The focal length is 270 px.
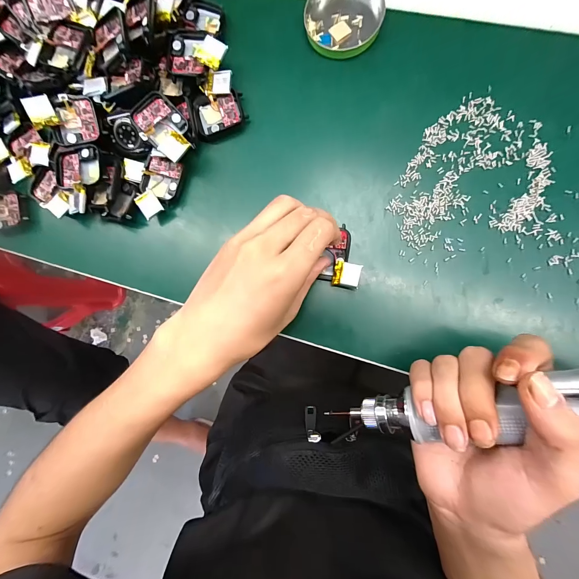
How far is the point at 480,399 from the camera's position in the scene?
15.0 cm

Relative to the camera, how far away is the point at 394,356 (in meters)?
0.230

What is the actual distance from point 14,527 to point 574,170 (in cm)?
50.7

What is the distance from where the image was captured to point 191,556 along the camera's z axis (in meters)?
0.282

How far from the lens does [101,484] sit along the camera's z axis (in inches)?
8.74

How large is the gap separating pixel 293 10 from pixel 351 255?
22.9 cm

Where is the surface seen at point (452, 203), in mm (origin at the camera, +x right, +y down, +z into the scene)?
(134, -70, 225)

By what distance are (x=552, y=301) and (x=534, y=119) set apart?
0.145m

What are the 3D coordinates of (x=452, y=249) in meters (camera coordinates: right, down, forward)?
(0.133, -0.033, 0.225)

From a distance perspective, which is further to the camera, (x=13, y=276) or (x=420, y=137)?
(x=13, y=276)

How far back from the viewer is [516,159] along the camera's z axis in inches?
8.70

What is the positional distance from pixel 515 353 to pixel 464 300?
0.083m

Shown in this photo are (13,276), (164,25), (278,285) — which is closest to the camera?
(278,285)

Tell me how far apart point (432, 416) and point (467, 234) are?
147 mm

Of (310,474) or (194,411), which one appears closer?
(310,474)

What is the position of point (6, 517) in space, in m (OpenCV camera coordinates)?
(-0.216, 0.174, 0.210)

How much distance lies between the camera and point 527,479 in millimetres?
141

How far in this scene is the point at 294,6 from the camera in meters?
0.249

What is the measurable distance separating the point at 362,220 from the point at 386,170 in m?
0.046

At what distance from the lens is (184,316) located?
0.188 metres

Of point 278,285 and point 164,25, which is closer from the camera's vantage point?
point 278,285

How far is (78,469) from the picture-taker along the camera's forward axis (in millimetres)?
199

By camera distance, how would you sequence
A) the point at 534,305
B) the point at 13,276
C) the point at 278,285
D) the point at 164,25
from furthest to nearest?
the point at 13,276
the point at 164,25
the point at 534,305
the point at 278,285
